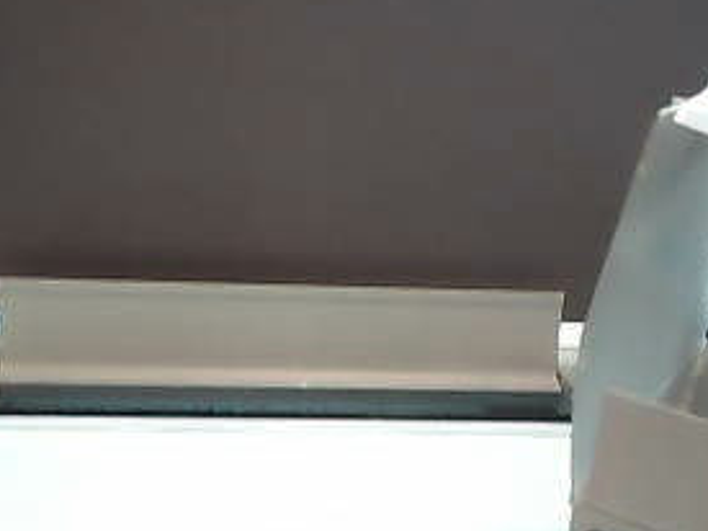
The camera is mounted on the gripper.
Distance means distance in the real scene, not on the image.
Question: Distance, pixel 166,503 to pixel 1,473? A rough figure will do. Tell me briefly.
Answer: From pixel 166,503 to pixel 1,473 it is 90 millimeters.

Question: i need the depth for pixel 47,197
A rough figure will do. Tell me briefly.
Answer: Pixel 47,197 lies at roughly 744 millimeters from the camera.

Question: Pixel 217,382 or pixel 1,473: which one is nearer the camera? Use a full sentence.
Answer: Between pixel 217,382 and pixel 1,473, the one closer to the camera is pixel 1,473.

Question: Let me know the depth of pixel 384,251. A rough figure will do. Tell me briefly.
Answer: The camera is separated from pixel 384,251 by 790 millimeters.

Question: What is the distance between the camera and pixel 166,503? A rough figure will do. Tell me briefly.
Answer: In camera coordinates, pixel 166,503 has a depth of 567 millimeters.

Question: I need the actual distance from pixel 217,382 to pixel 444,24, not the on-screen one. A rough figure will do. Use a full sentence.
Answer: The direct distance between pixel 217,382 and pixel 444,24 works out to 265 millimeters.

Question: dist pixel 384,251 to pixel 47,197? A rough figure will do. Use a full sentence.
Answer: The direct distance between pixel 384,251 and pixel 47,197 works out to 224 millimeters.

